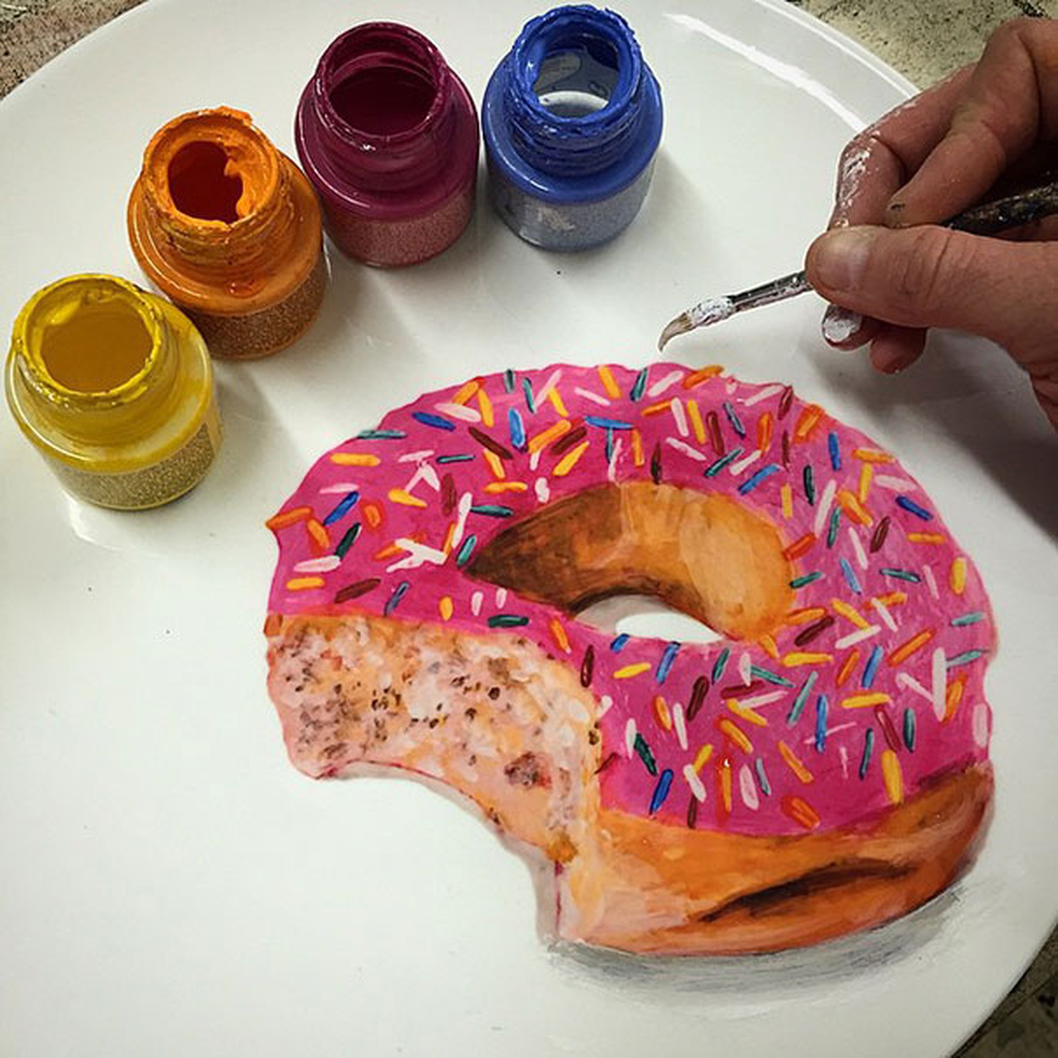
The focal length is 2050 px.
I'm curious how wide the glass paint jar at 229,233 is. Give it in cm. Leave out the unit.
4.5

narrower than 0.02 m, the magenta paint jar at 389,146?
No.

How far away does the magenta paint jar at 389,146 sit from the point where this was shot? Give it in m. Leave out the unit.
0.488

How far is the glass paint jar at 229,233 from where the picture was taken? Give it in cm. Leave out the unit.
47.9

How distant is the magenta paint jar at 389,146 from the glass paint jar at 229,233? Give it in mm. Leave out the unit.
44

